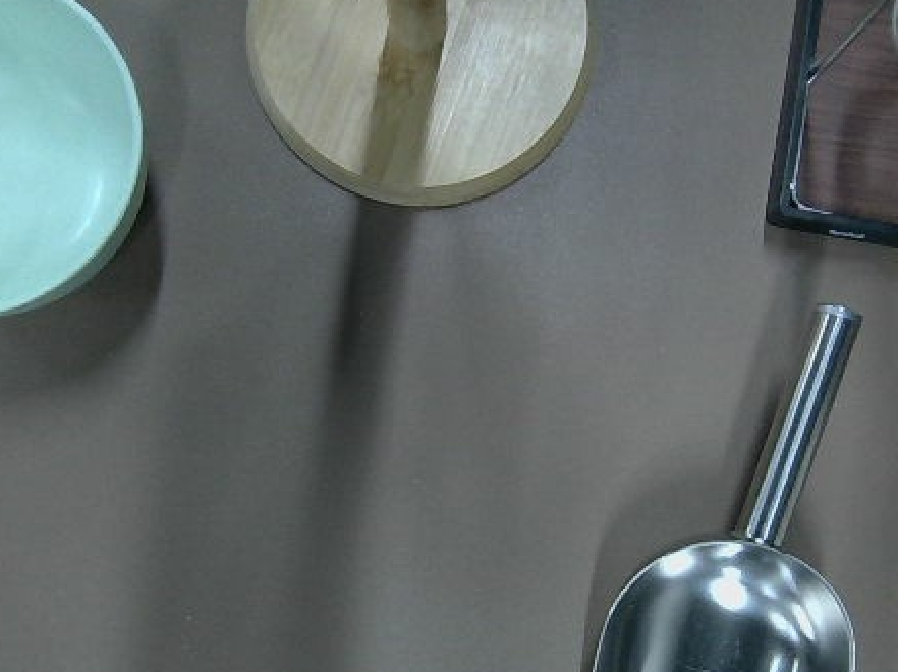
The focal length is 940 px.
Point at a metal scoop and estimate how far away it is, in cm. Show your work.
Position in the image: (725, 654)
Edge pixels: (668, 554), (854, 647)
Size in the image = √((854 − 668)² + (647 − 554)²) = 208 px
Physical size ≈ 7.9 cm
Depth = focal length × physical size / size in the image = 940 × 7.9 / 208 = 35.7 cm
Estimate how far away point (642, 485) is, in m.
0.40
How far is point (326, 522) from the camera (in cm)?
39.6
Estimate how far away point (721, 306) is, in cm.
40.8
